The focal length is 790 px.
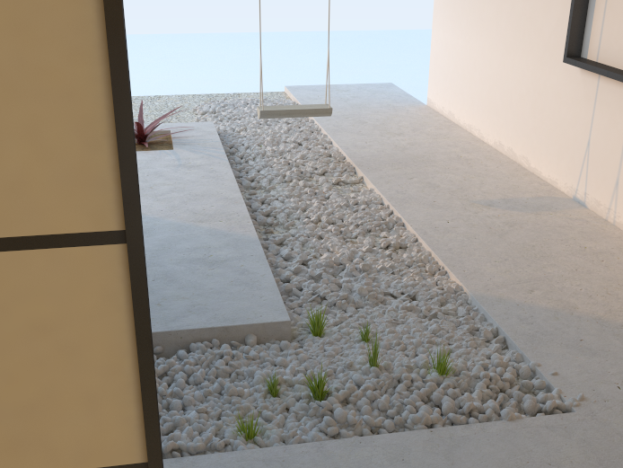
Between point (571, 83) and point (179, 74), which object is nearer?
point (571, 83)

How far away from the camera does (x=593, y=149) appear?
441 centimetres

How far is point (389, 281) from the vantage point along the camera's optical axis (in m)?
3.58

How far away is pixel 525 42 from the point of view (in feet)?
16.9

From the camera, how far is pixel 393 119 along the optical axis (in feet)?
21.3

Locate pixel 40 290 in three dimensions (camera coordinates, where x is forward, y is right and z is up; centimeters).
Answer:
(73, -25, -5)

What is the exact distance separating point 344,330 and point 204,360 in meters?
0.58

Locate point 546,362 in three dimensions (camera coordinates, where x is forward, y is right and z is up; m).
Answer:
(2.88, 0.86, -0.47)

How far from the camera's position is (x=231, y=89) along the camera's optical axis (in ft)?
36.8

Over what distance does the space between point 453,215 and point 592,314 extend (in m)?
1.26

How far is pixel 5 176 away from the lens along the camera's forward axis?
0.69 meters

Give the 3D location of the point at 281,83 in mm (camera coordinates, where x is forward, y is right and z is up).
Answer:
(11606, -434, 2153)

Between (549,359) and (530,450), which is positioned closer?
(530,450)

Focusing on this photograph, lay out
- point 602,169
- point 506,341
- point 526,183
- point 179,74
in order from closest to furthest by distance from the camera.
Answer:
point 506,341 < point 602,169 < point 526,183 < point 179,74

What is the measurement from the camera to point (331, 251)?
156 inches

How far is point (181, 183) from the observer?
15.3 ft

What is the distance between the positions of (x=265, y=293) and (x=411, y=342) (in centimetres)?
65

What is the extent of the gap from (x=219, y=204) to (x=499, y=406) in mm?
2124

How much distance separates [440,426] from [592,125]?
8.29 feet

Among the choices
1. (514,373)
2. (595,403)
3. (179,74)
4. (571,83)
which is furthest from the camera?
(179,74)

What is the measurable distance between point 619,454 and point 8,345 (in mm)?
2114

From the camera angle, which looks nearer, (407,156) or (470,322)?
(470,322)

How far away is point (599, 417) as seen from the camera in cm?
255
